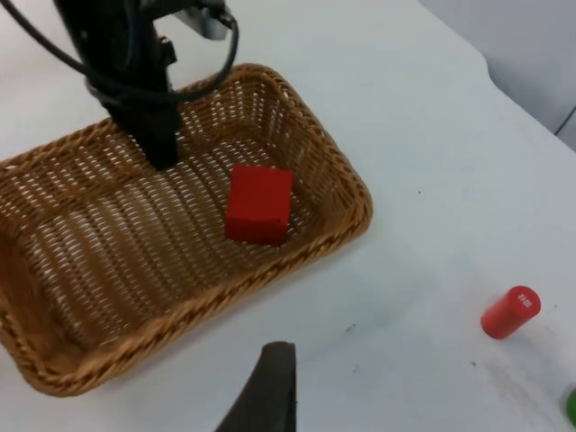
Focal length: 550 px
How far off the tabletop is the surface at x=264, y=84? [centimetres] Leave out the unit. 6.6
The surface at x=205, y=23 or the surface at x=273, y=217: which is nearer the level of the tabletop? surface at x=273, y=217
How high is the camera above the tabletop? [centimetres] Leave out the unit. 46.7
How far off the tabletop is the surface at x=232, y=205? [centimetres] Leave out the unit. 6.2
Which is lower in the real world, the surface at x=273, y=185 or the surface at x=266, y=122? surface at x=266, y=122
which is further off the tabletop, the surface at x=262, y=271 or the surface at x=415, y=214 surface at x=262, y=271
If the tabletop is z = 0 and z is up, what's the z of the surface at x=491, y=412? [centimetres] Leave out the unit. 0.0
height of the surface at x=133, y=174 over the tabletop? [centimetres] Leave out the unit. 1.7
